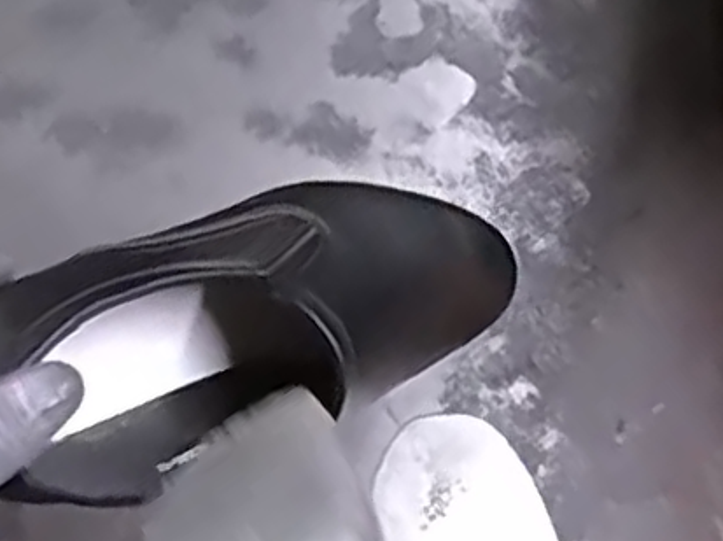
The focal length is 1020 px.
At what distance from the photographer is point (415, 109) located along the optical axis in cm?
67.6

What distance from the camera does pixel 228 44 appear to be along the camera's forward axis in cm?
68.8

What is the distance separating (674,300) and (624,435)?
0.092 meters

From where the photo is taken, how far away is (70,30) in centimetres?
70.1

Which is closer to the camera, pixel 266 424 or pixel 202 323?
pixel 266 424

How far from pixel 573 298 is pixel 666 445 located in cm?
10.2

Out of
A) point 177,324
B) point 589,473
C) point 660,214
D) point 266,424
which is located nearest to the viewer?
point 266,424

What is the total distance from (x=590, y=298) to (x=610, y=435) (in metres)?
0.084

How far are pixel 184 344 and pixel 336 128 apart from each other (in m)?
0.263

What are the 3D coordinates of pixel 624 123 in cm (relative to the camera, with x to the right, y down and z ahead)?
(17.3, -9.7, 67.5)

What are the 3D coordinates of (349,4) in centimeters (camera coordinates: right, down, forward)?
(-0.8, -18.4, 70.5)

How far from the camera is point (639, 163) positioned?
0.663 meters

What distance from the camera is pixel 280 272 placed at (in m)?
0.404

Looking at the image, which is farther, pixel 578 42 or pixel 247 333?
pixel 578 42

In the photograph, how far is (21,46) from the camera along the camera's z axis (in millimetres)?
693

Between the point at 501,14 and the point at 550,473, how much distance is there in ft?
1.041

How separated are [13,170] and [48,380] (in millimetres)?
401

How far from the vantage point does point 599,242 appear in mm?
643

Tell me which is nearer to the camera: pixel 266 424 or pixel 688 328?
pixel 266 424

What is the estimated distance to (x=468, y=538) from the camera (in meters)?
0.403

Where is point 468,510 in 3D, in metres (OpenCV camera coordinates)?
(0.043, 0.096, 0.409)

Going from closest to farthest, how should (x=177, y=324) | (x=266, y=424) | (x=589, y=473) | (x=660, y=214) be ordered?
(x=266, y=424)
(x=177, y=324)
(x=589, y=473)
(x=660, y=214)

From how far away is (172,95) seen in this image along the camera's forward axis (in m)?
0.670
